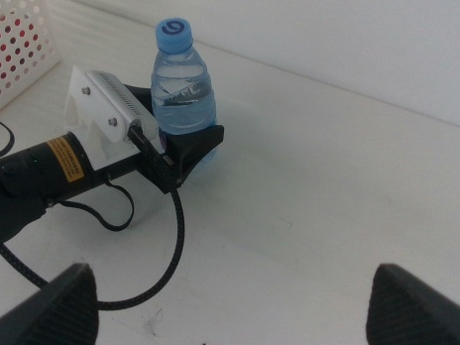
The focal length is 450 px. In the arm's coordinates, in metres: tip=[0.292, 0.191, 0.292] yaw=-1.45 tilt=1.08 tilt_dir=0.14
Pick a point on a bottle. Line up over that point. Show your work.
Bottle: pixel (181, 84)
Going straight down, the gripper lands: below the picture
Error right in the picture ≈ -0.034 m
Error up in the picture ≈ 0.281 m
Picture right, in the arm's axes = (cos(yaw), sin(yaw)) = (cos(-1.45), sin(-1.45)) = (0.121, -0.993)
Picture up, in the arm's axes = (-sin(yaw), cos(yaw)) = (0.993, 0.121)
Move = error right × picture right + error up × picture up = -0.034 × (0.121, -0.993) + 0.281 × (0.993, 0.121) = (0.275, 0.068) m
Goal = tip + move = (0.292, 0.191) + (0.275, 0.068) = (0.567, 0.259) m
Length of the move = √(0.275² + 0.068²) = 0.283 m
Lined up before the move (within 0.02 m)? 0.283 ≥ 0.02, so no
